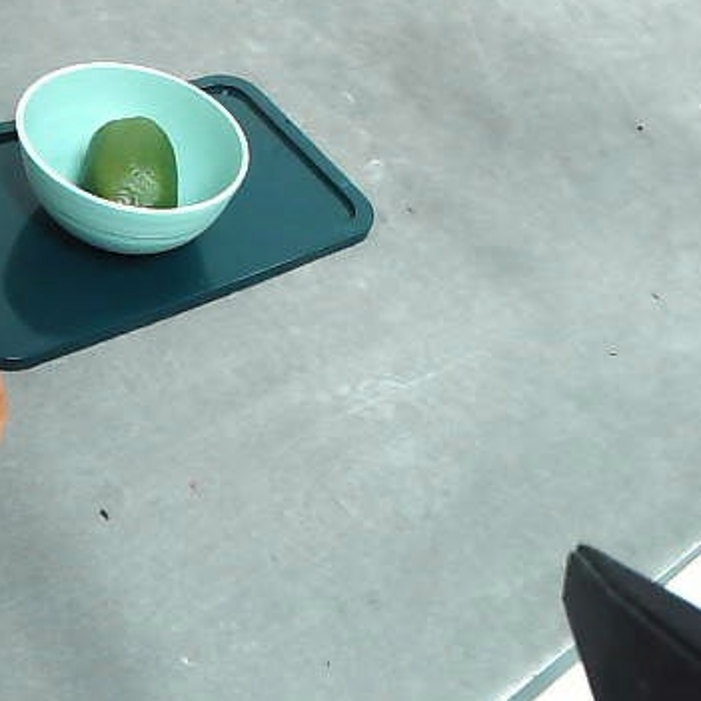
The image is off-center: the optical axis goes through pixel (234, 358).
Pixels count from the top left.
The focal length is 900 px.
[request] camera frame is x right, y down, z forward. where is the avocado, in cm?
[reply] [-5.4, -10.1, 47.0]
